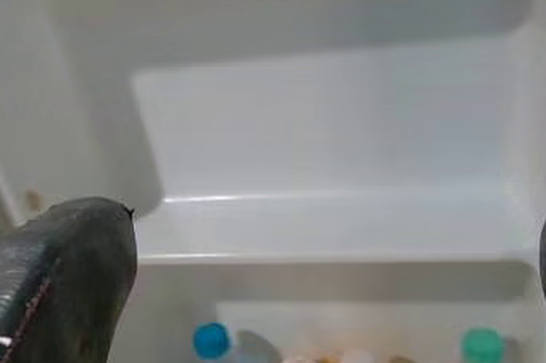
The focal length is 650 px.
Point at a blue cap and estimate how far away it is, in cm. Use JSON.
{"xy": [481, 344], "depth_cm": 49.1}
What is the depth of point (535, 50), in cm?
37.5
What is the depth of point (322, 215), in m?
0.464
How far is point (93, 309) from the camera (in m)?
0.083
